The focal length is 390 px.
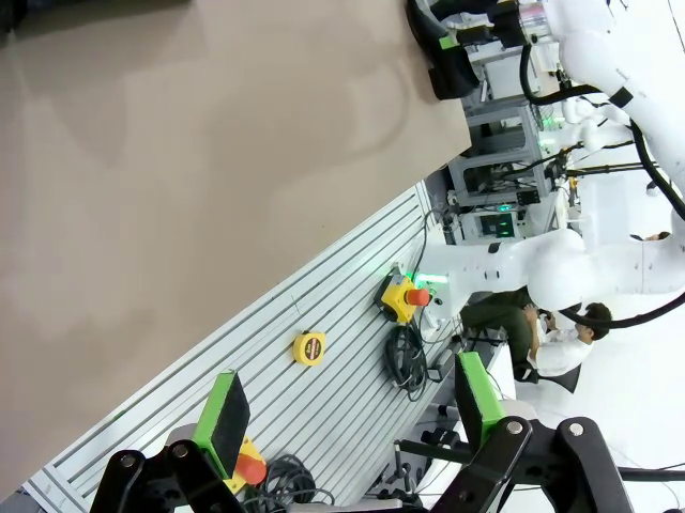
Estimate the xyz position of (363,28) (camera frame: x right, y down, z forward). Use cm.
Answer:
(3.3, -42.0, 61.0)

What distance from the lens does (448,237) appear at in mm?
2933

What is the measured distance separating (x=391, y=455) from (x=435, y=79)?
2.942 feet

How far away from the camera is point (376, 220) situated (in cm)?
84.9

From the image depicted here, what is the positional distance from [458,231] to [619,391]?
75.97 inches

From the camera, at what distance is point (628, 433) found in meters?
2.216

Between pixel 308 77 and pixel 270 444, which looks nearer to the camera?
pixel 308 77

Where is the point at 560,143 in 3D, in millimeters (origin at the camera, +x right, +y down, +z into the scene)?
(1627, -899, 2540)

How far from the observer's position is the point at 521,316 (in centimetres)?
249.7

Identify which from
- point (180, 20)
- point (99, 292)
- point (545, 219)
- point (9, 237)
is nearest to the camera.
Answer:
point (9, 237)

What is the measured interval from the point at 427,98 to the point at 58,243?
733 millimetres

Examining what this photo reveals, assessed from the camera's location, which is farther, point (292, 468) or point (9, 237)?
point (292, 468)

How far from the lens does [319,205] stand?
1.726 ft

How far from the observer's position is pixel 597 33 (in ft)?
1.544

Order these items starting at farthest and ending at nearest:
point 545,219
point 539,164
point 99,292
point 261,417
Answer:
point 545,219 → point 539,164 → point 261,417 → point 99,292

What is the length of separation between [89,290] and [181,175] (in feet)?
0.491

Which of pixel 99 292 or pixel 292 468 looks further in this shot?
pixel 292 468

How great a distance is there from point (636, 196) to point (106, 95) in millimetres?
3370

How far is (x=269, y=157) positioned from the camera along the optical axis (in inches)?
18.15

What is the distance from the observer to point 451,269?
88.8 centimetres

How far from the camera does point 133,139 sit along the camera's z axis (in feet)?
1.083

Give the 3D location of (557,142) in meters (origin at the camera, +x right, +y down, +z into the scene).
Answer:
(1.587, -0.899, 2.523)

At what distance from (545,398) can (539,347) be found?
641 mm
